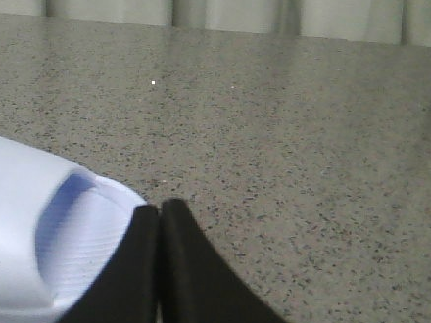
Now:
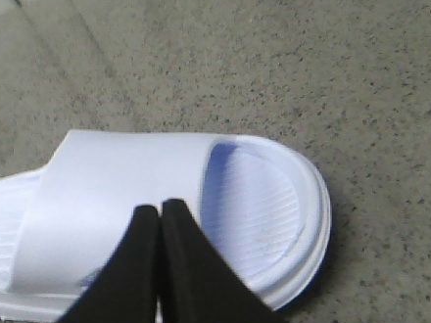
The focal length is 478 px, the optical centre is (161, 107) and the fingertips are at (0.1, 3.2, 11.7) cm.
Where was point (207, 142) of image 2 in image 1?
[65, 168]
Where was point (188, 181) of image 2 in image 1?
[34, 198]
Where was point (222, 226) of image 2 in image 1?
[52, 252]
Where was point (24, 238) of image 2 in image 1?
out of view
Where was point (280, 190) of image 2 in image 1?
[120, 232]
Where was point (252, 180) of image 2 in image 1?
[96, 219]
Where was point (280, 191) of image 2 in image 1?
[120, 233]
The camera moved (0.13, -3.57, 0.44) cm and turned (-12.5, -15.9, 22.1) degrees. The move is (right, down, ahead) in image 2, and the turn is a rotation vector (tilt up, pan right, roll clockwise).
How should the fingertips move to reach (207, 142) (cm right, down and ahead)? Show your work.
In image 1: (65, 168)
Lens distortion: small
Without the rotation = (65, 168) rotated by (12.5, 15.9, -22.1) degrees = (206, 71)
Disparity in y = 71 - 142 = -71 px
Pixels from centre = 71 - 107 = -36 px
Depth = (focal length * move down - pixels from centre * move ahead) / disparity = (478 * (-3.57) - (-36) * 0.44) / (-71) = (-1706.46 - (-15.84)) / (-71) = -1690.62 / (-71) = 23.8 cm
Right of the camera = (x - centre x) * depth / focal length = (207 - 161) * 23.8 / 478 = 2.3 cm
Down from the camera = (y - centre y) * depth / focal length = (142 - 107) * 23.8 / 478 = 1.7 cm
From the fingertips = (right, down, depth) - fingertips = (2.3, 1.7, 23.8) - (0.1, 3.2, 11.7) = (2.2, -1.5, 12.1) cm
Would closing now pinch that exact spot? no
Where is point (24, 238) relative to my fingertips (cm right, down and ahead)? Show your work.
In image 1: out of view, so can't triangulate
Depth ~ 20.8 cm
Right of the camera = (x - centre x) * depth / focal length = (24 - 161) * 20.8 / 478 = -6.0 cm
Down from the camera = (y - centre y) * depth / focal length = (238 - 107) * 20.8 / 478 = 5.7 cm
From the fingertips = (right, down, depth) - fingertips = (-6.0, 5.7, 20.8) - (0.1, 3.2, 11.7) = (-6.1, 2.5, 9.1) cm
Would closing now pinch that exact spot? no
